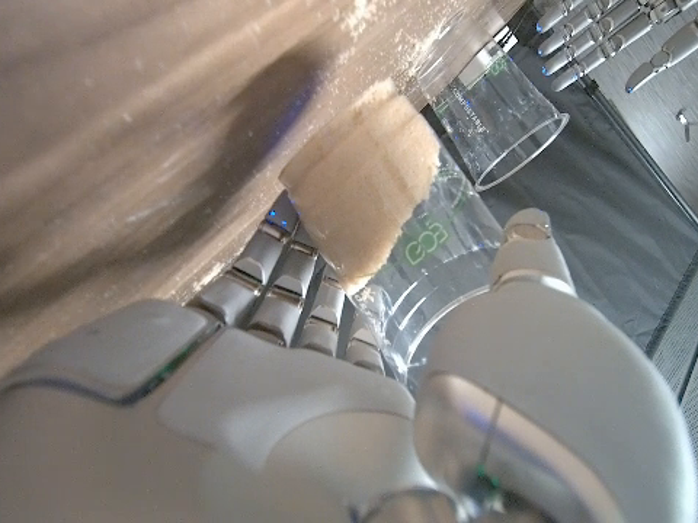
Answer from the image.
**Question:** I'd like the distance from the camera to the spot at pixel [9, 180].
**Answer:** 2.7in.

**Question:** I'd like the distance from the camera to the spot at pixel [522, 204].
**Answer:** 31.9in.

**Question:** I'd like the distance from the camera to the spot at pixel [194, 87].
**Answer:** 3.7in.

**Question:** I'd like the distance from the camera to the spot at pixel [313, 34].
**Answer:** 4.8in.

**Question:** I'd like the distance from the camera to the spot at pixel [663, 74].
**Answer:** 66.3in.

